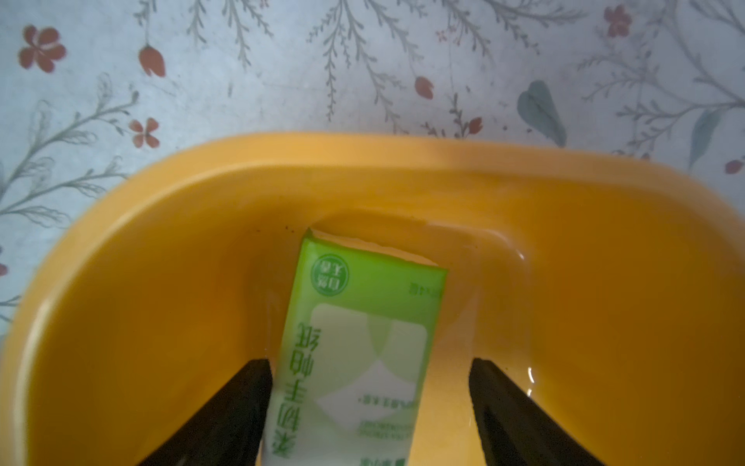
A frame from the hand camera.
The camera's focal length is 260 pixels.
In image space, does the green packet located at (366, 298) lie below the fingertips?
no

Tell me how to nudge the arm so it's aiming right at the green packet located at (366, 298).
0.002 m left / 0.031 m up

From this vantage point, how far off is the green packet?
0.085 m

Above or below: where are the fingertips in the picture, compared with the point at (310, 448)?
above

